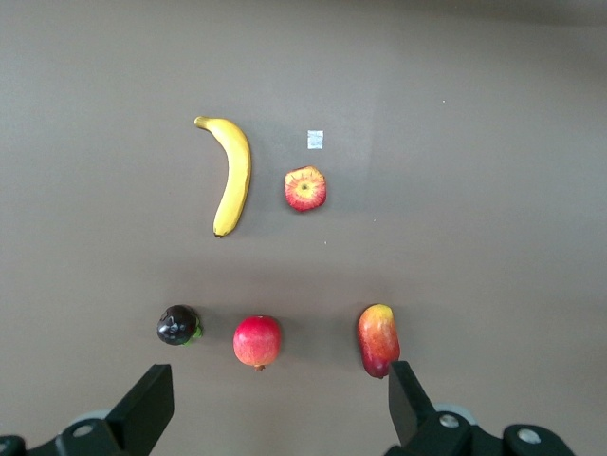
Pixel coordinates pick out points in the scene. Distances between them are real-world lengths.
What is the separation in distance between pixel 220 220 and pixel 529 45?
564 mm

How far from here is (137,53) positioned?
574 mm

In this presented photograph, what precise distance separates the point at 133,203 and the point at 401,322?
1.615 ft

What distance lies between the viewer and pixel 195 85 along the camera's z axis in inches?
22.88

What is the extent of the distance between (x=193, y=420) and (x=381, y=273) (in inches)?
16.57

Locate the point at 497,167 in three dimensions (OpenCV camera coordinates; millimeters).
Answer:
(314, -106, 601)

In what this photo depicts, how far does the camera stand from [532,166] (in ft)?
1.975

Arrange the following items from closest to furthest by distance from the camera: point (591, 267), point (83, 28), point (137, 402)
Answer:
point (137, 402) → point (83, 28) → point (591, 267)

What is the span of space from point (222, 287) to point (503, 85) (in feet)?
1.855

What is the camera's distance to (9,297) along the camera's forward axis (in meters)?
0.617

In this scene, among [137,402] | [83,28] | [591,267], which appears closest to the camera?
[137,402]

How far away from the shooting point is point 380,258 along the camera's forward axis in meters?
0.617

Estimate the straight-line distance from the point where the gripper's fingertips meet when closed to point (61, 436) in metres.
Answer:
0.086

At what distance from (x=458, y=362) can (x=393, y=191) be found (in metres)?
0.322

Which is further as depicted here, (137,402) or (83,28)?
(83,28)

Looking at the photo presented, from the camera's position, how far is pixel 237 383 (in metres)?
0.640

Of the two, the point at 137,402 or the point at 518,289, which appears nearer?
the point at 137,402

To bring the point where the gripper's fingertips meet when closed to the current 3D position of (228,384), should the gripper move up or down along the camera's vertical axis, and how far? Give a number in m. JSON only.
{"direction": "down", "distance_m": 0.203}

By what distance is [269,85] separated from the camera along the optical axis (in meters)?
0.583

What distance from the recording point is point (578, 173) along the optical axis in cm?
60.4

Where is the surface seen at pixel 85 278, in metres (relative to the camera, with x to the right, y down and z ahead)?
(-0.372, 0.079, 0.615)

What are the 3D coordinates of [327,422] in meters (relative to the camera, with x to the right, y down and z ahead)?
(0.038, 0.338, 0.651)

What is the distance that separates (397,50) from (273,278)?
41.8cm

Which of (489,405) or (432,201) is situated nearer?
(432,201)

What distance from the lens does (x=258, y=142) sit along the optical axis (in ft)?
1.947

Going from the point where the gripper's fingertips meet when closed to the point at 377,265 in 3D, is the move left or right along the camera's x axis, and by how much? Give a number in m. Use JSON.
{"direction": "right", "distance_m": 0.130}

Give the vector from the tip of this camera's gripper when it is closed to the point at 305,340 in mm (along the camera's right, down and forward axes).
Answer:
(9, 124, 468)
